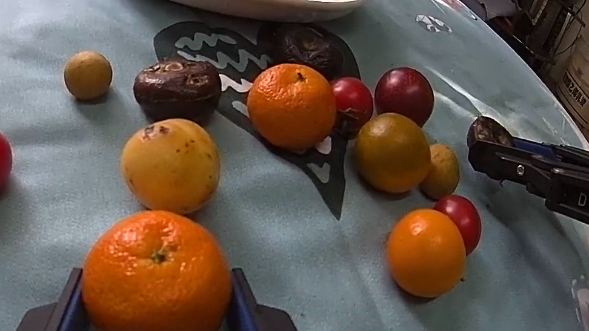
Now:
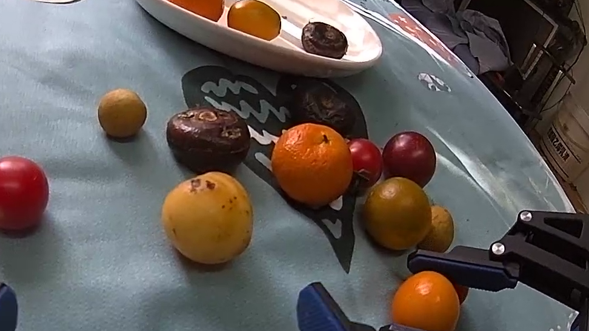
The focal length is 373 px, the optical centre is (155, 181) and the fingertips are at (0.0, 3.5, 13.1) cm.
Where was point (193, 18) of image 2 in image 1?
out of view
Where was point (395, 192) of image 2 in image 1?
[385, 128]
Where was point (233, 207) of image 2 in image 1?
[190, 151]
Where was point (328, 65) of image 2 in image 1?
[309, 7]
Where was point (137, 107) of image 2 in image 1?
[101, 66]
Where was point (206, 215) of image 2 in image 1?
[160, 160]
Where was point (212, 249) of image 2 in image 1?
[172, 196]
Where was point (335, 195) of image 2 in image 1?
[319, 137]
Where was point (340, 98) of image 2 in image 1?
[325, 40]
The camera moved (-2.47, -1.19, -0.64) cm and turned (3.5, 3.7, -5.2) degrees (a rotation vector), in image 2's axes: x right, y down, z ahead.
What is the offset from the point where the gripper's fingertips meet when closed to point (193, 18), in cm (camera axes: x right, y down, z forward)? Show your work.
Same point in image 1: out of view, so can't triangulate
Depth by eye ≈ 23.0 cm
Right of the camera ≈ 2.5 cm
Down from the camera ≈ -10.8 cm
Offset = (right, down, depth) − fingertips = (2.5, -10.8, 23.0) − (0.0, 3.5, 13.1) = (2.5, -14.3, 9.9) cm
Between the fingers? no
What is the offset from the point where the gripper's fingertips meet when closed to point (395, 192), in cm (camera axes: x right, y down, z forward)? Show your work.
Same point in image 1: (385, 128)
Lens distortion: too large to triangulate
Depth by eye ≈ 16.3 cm
Right of the camera ≈ 12.3 cm
Down from the camera ≈ 0.6 cm
Offset = (right, down, depth) − fingertips = (12.3, 0.6, 16.3) − (0.0, 3.5, 13.1) = (12.3, -2.9, 3.2) cm
Between the fingers? no
